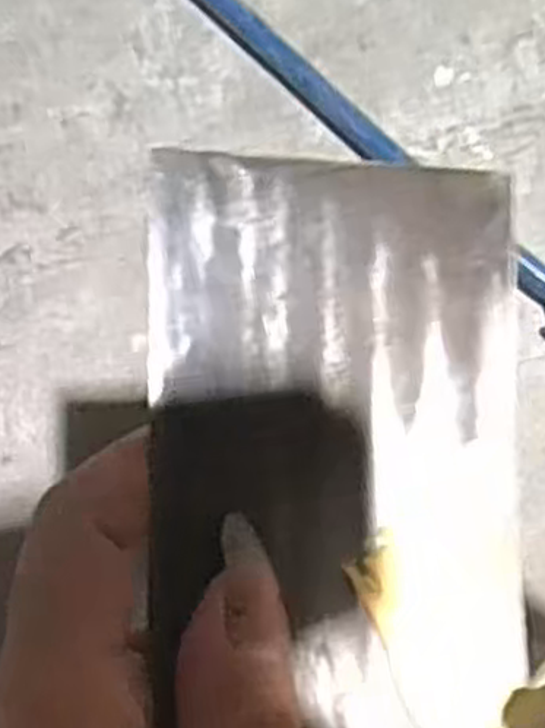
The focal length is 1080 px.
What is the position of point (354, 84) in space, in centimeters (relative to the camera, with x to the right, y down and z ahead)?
(3.7, -12.6, 50.2)

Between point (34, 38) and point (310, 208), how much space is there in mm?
345

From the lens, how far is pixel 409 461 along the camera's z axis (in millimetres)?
213

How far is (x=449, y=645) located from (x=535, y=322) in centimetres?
30.0

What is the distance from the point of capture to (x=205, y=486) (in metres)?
0.20

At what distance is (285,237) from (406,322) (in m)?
0.03

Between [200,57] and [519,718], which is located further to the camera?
[200,57]

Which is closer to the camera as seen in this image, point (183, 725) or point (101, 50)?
point (183, 725)

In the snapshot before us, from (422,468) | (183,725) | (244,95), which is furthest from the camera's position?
(244,95)

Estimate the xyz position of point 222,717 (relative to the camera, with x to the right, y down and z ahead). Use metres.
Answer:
(-0.009, 0.061, 0.183)

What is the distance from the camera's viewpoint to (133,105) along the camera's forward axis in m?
0.51

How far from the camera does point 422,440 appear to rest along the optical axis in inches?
8.47

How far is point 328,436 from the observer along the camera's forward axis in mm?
210

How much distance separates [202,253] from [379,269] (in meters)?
0.04

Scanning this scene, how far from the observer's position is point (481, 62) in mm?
502

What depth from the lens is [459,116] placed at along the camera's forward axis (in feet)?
1.64

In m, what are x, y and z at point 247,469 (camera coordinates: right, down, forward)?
(-0.005, 0.020, 0.206)

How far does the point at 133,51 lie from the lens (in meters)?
0.51

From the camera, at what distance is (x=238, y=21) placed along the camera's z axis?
1.625 feet

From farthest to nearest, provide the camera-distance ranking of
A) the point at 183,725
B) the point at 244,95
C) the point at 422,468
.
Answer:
the point at 244,95 → the point at 422,468 → the point at 183,725

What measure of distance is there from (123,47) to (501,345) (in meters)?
0.34

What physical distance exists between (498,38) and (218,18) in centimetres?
12.7

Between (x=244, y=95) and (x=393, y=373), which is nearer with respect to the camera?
(x=393, y=373)
